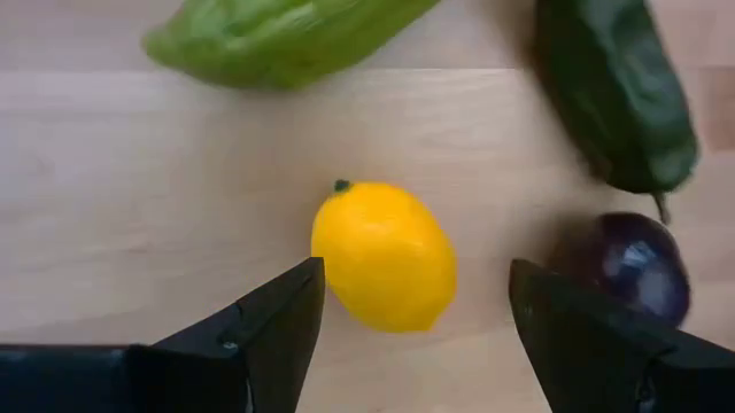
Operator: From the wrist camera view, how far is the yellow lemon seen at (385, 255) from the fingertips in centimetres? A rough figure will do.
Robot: 2 cm
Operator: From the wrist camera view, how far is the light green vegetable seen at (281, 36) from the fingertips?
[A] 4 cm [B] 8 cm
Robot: B
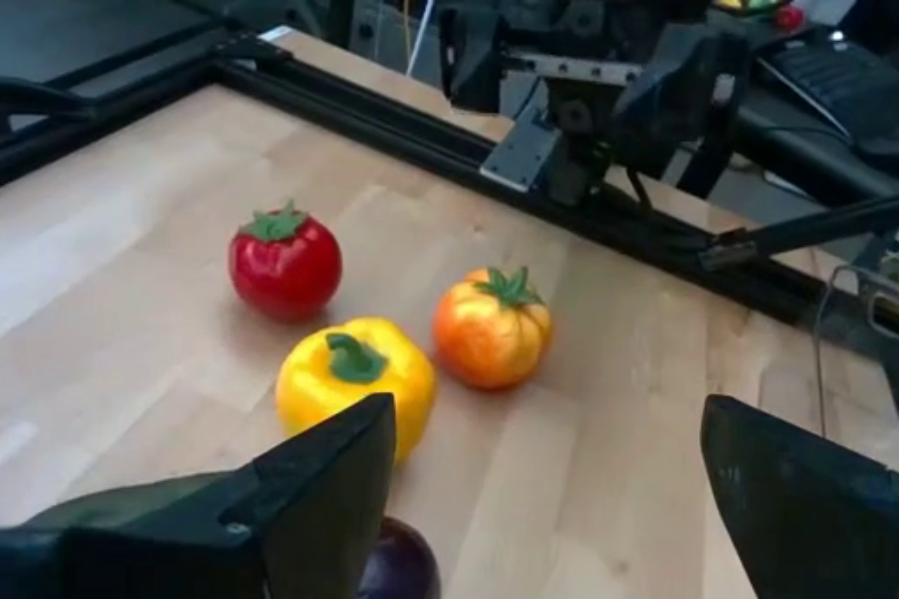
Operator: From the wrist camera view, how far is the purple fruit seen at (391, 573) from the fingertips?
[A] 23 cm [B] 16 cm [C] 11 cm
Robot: B
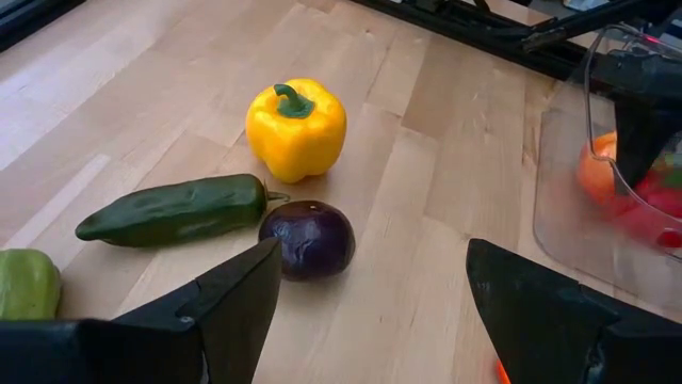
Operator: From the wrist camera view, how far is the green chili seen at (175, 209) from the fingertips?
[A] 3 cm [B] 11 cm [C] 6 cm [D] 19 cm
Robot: D
